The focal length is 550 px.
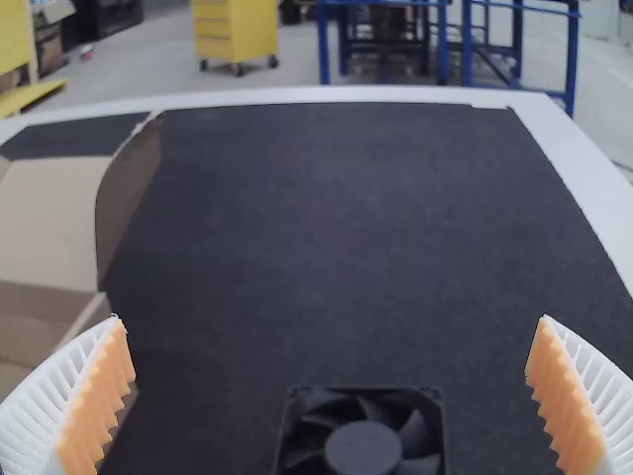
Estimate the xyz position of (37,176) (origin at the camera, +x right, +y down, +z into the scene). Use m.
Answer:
(-0.238, -0.060, 0.390)

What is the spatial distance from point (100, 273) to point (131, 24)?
8594 millimetres

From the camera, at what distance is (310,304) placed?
1.460ft

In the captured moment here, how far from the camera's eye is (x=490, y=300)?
43.5 cm

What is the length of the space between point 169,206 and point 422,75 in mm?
3844

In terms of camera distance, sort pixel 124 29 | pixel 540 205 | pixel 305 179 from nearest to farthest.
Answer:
pixel 540 205
pixel 305 179
pixel 124 29

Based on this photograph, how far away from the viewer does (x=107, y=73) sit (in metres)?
5.496

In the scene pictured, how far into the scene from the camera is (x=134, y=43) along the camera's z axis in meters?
6.748

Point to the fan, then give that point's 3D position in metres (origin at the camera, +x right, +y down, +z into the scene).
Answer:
[360,435], at (0.020, 0.104, 0.289)

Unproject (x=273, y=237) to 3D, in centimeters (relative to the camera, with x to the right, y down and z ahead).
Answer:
(-5.0, -1.2, 54.3)

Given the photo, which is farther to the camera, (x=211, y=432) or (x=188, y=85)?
(x=188, y=85)

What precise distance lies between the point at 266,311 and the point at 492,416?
0.662ft

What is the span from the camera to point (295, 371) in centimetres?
37.7

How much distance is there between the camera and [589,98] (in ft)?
13.192

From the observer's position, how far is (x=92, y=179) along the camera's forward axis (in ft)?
1.250

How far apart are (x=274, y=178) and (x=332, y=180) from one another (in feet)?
0.242

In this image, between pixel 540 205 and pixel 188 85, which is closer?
pixel 540 205

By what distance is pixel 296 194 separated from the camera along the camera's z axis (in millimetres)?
628
